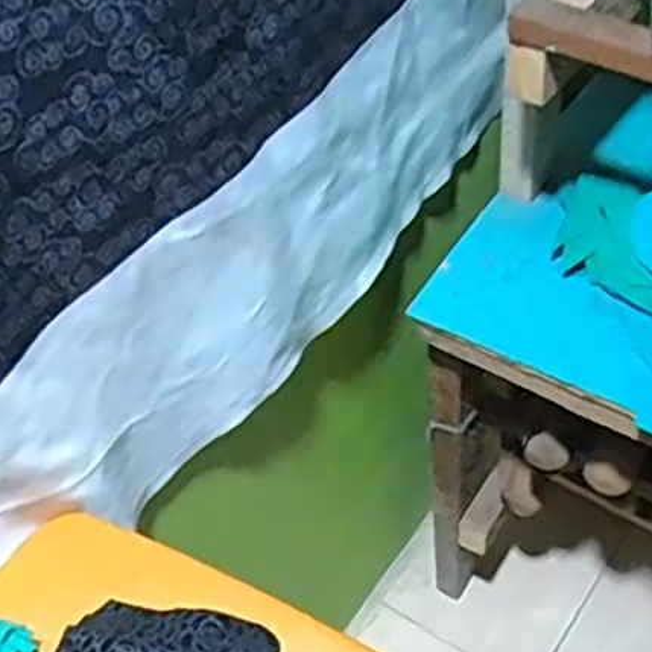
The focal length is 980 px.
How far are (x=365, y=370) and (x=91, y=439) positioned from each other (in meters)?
0.417

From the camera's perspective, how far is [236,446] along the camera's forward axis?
101.5 centimetres

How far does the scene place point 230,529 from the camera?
1.035 m

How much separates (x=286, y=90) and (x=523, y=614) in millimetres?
900

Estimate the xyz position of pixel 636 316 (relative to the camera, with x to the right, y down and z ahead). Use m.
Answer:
(0.284, -0.008, 0.876)

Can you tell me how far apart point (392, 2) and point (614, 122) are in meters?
0.336

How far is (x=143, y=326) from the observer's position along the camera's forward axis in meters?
0.683

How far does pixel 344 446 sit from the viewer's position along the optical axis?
1072 mm

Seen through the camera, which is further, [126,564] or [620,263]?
[620,263]

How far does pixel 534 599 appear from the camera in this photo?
132.7 centimetres

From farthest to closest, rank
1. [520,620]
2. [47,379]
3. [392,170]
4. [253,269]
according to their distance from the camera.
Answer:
[520,620]
[392,170]
[253,269]
[47,379]

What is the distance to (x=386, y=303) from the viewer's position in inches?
40.04

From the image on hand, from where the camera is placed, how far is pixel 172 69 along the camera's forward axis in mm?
588

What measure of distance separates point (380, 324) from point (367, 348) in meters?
0.030

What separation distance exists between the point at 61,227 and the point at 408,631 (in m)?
0.913

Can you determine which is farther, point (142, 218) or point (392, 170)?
point (392, 170)

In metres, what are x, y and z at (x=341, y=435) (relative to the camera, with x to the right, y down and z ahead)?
(0.017, 0.121, 1.066)

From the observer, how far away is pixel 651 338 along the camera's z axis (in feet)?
2.827

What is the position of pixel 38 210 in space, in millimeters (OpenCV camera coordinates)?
(-157, -62, 560)

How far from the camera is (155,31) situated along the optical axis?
566 mm

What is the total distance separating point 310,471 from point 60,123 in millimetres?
594

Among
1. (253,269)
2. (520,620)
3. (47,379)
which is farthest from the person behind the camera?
(520,620)
